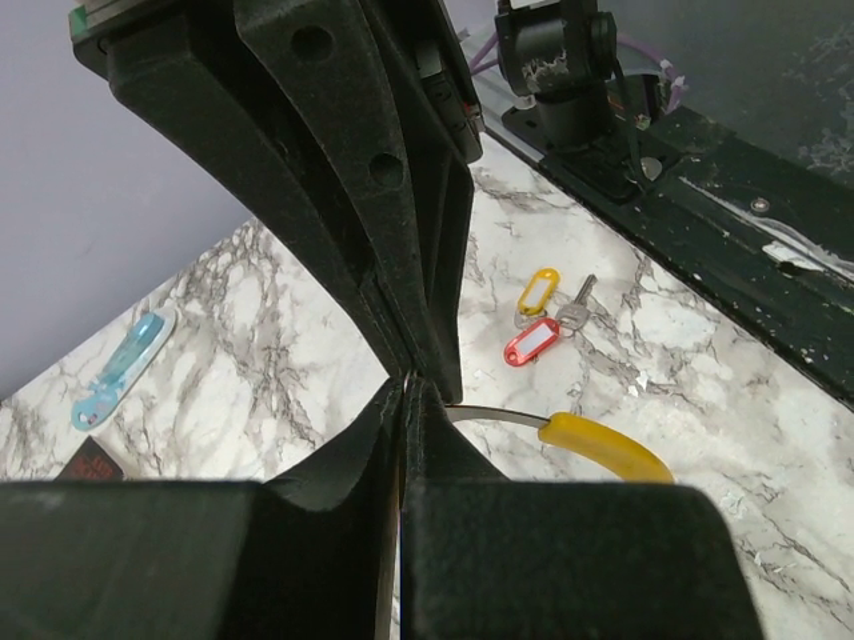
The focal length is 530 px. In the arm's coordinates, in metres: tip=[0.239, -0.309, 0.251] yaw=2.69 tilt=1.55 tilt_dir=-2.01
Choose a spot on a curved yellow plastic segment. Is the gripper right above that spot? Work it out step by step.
Curved yellow plastic segment: pixel (582, 436)
Going straight down, the gripper lands at: (582, 571)
Error right in the picture ≈ 0.039 m
Error up in the picture ≈ -0.001 m
Picture right, in the arm's axes = (cos(yaw), sin(yaw)) = (cos(2.69), sin(2.69)) = (-0.900, 0.436)
Picture up, in the arm's axes = (-sin(yaw), cos(yaw)) = (-0.436, -0.900)
Move = error right × picture right + error up × picture up = 0.039 × (-0.900, 0.436) + (-0.001) × (-0.436, -0.900) = (-0.035, 0.018) m
New position = tip + move = (0.239, -0.309) + (-0.035, 0.018) = (0.204, -0.291) m
Distance to move = √((-0.035)² + 0.018²) = 0.039 m
Lined up (within 0.02 m)? 0.039 ≥ 0.02, so no
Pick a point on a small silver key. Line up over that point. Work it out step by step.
Small silver key: pixel (574, 314)
Going straight down, the gripper lands at: (582, 571)
Error right in the picture ≈ 0.030 m
Error up in the picture ≈ 0.183 m
Picture right, in the arm's axes = (cos(yaw), sin(yaw)) = (cos(2.69), sin(2.69)) = (-0.900, 0.436)
Picture up, in the arm's axes = (-sin(yaw), cos(yaw)) = (-0.436, -0.900)
Move = error right × picture right + error up × picture up = 0.030 × (-0.900, 0.436) + 0.183 × (-0.436, -0.900) = (-0.107, -0.152) m
New position = tip + move = (0.239, -0.309) + (-0.107, -0.152) = (0.132, -0.461) m
Distance to move = √((-0.107)² + (-0.152)²) = 0.186 m
Lined up already (within 0.02 m)? 0.186 ≥ 0.02, so no
